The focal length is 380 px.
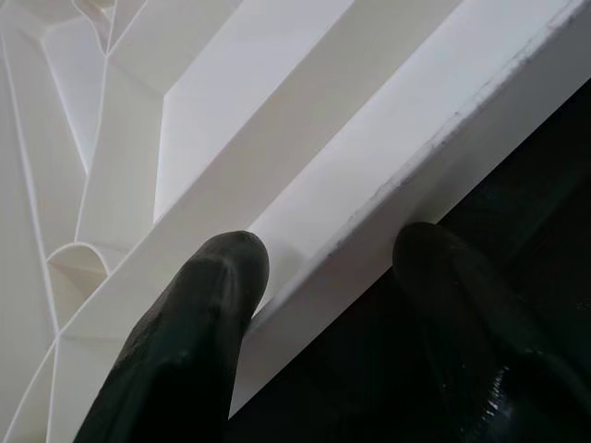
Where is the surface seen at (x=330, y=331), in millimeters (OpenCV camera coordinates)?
(9, 33, 111)

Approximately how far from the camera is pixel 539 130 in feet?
0.331

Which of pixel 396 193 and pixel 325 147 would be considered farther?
pixel 325 147

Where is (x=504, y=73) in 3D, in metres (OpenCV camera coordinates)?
(0.039, -0.028, 0.070)

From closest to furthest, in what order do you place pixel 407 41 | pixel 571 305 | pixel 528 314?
pixel 528 314
pixel 571 305
pixel 407 41

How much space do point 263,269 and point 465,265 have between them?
0.043 meters

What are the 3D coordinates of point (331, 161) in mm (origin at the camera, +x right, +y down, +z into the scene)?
(12, -21, 132)

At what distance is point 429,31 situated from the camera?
0.415 feet

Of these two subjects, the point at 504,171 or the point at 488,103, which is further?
the point at 504,171

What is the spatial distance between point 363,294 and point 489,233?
3.8 centimetres

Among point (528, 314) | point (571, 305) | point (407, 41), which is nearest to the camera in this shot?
point (528, 314)

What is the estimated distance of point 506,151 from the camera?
0.315ft

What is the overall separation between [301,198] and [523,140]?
0.224ft

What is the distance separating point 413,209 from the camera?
3.55 inches

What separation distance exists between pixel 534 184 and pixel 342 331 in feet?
0.214

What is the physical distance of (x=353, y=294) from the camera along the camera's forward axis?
0.099m

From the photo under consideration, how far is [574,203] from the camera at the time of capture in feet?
0.299

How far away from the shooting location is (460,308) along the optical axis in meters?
0.068

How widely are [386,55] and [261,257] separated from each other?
0.271 feet

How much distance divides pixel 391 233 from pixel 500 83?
3.9 cm

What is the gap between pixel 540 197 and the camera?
95mm

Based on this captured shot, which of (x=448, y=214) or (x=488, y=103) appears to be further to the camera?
(x=448, y=214)

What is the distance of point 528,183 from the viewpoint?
9.8 cm
